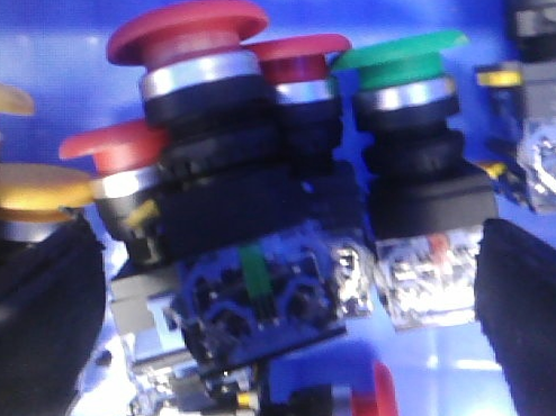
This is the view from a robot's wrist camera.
Prompt: If the image is turned a quarter turn counterclockwise, does the yellow round domed push-button cap seen at (26, 191) end up lower or higher than the red button seen at (128, 145)?
Response: lower

Prompt: For someone standing opposite the camera and facing it, is the yellow round domed push-button cap seen at (26, 191) to their left or right of the red button seen at (128, 145)?
Response: right

